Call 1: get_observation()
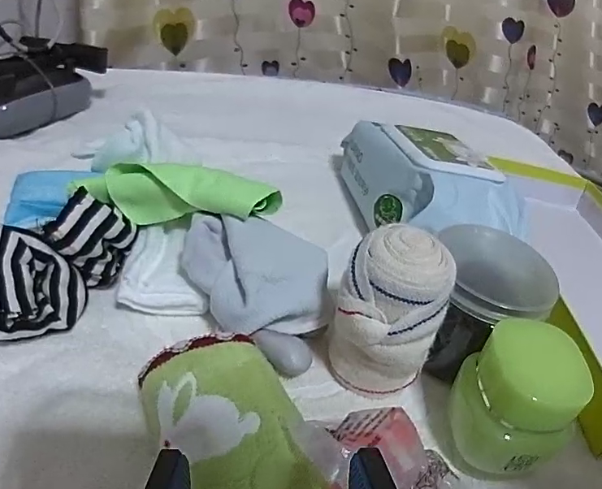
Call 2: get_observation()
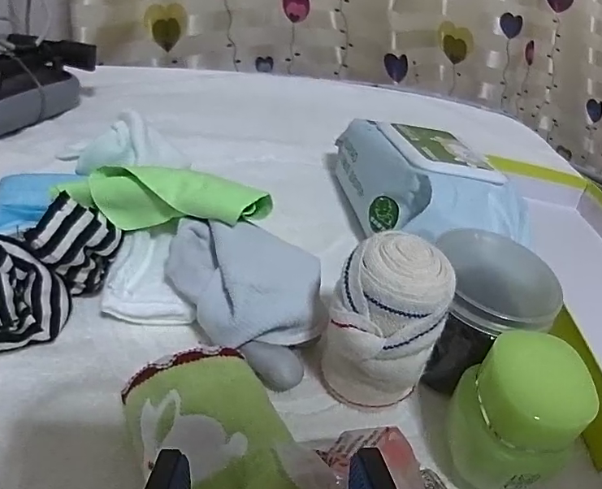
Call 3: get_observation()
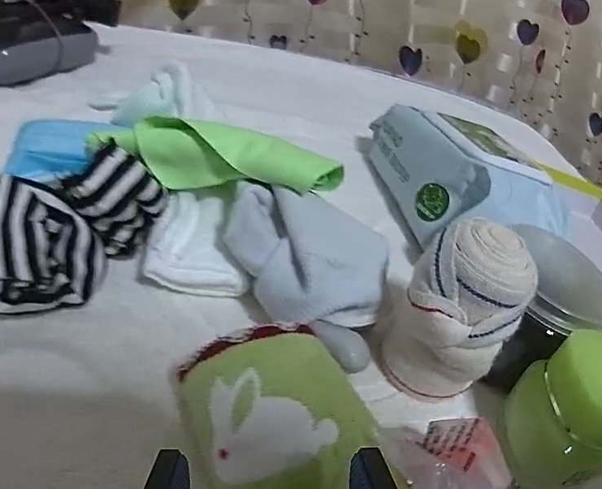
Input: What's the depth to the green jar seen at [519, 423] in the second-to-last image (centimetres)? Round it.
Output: 16
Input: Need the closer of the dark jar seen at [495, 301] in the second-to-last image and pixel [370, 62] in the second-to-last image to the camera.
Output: dark jar seen at [495, 301] in the second-to-last image
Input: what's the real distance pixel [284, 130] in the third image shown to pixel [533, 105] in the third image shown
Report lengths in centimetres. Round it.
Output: 72
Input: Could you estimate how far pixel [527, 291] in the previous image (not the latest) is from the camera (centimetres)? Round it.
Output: 22
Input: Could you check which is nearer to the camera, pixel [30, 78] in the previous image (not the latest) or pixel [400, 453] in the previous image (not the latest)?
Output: pixel [400, 453] in the previous image (not the latest)
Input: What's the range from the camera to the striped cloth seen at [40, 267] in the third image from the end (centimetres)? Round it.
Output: 23
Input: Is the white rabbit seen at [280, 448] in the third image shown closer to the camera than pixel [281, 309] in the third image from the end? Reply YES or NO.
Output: YES
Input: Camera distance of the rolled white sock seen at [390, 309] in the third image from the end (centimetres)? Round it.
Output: 20
